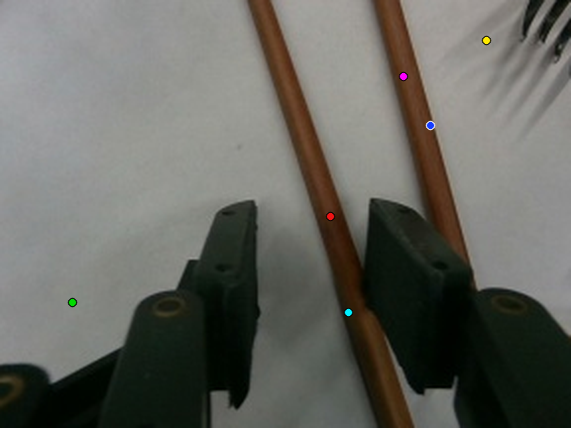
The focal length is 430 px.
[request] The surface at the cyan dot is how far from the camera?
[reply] 111 millimetres or so.
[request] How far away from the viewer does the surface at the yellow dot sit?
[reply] Around 116 millimetres.
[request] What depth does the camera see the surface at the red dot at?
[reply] Roughly 111 millimetres from the viewpoint.
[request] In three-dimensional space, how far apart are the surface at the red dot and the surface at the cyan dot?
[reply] approx 25 millimetres
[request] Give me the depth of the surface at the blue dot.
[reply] 113 millimetres from the camera.
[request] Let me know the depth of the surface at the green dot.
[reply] It's roughly 108 millimetres from the lens.
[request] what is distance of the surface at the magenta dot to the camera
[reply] 113 millimetres or so.
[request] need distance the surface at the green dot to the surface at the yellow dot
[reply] About 129 millimetres, straight-line.
